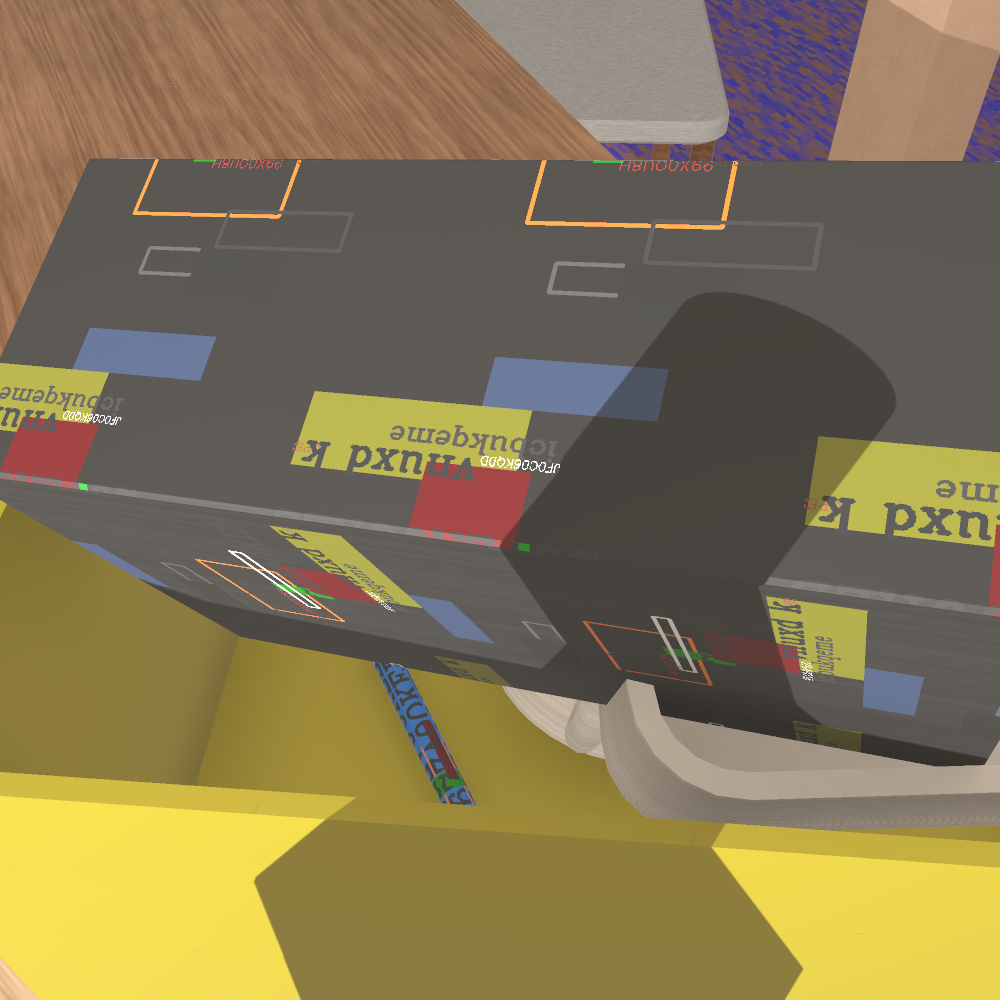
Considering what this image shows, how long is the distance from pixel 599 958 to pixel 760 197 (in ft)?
0.50

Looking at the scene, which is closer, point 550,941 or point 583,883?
point 583,883

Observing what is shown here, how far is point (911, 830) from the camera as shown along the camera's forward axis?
357 millimetres

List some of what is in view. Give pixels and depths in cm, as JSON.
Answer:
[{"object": "pen", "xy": [424, 735], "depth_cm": 36.9}]

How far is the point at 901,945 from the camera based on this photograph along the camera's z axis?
0.665 ft

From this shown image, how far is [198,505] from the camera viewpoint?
0.17m

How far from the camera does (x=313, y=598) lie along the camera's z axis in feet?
0.69

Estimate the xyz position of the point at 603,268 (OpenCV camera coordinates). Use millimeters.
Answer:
(16, -35, 163)

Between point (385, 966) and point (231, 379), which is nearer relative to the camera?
point (231, 379)

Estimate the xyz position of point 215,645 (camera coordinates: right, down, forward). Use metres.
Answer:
(-0.100, 0.051, 0.380)

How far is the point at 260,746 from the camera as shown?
0.38 meters

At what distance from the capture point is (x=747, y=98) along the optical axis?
2289mm

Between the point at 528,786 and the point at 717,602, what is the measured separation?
0.767ft

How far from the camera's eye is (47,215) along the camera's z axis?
1.990ft

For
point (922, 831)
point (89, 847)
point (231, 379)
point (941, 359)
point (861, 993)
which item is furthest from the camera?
point (922, 831)

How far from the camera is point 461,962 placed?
0.23 m

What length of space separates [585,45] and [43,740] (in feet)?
4.54

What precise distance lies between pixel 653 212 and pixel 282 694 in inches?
10.78
